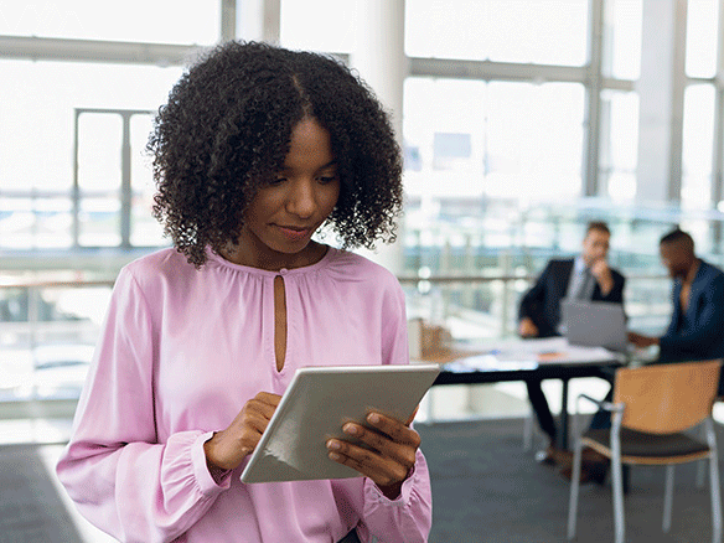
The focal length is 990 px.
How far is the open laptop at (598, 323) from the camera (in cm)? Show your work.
Opposite edges: (562, 325), (626, 325)
Real size ≈ 32.9 cm
Size in pixels = 626 - 562 = 64 px
Distance from the camera = focal length * real size / size in pixels = 990 * 32.9 / 64 = 508.9 cm
